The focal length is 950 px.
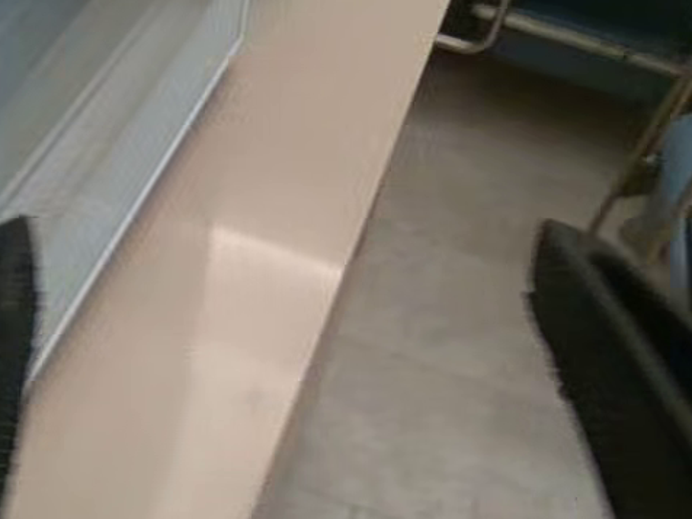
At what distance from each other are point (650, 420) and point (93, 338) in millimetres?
366

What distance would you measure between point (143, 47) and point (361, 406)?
1.233 metres

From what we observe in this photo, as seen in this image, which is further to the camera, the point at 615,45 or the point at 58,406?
the point at 615,45

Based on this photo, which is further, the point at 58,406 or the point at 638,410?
the point at 58,406

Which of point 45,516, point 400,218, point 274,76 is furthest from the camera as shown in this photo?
point 400,218

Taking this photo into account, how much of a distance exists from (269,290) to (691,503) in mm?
398

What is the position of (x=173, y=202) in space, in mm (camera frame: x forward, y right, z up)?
(518, -96, 32)

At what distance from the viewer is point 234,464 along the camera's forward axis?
1.332ft

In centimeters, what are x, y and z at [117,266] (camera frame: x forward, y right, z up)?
(47.3, -11.7, -0.3)

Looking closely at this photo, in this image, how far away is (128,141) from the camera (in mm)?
464

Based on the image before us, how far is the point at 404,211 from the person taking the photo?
202.1 centimetres

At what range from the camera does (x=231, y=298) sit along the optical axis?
0.476m

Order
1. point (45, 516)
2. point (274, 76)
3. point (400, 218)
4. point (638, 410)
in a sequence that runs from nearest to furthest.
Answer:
1. point (638, 410)
2. point (45, 516)
3. point (274, 76)
4. point (400, 218)

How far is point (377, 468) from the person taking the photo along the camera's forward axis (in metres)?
1.557

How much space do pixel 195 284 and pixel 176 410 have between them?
0.264 ft

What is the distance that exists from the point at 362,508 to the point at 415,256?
597mm

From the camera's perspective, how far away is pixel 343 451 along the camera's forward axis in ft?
5.119

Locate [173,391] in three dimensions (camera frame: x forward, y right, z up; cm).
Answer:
(42.5, -7.9, -6.0)

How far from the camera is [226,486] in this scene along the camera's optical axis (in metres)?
0.397

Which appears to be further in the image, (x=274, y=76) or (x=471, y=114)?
(x=471, y=114)

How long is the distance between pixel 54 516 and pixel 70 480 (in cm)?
1.8

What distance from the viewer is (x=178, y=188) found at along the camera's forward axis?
1.735 feet

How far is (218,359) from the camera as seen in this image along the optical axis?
44.6 centimetres
